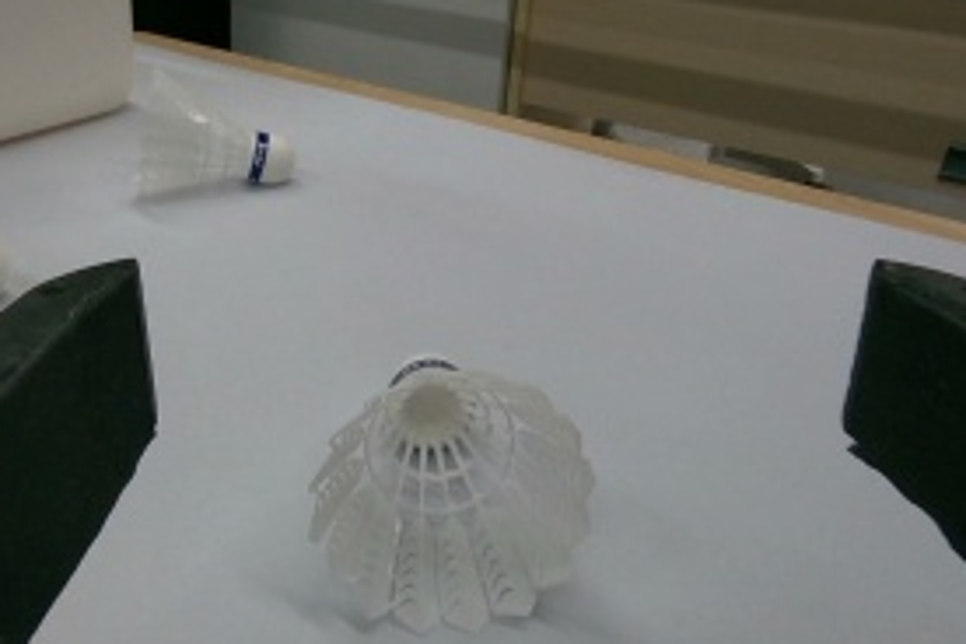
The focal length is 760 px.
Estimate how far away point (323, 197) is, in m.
0.389
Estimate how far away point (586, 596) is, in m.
0.182
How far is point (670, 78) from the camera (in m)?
1.454
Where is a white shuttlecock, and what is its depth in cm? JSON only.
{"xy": [453, 481], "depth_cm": 21.1}
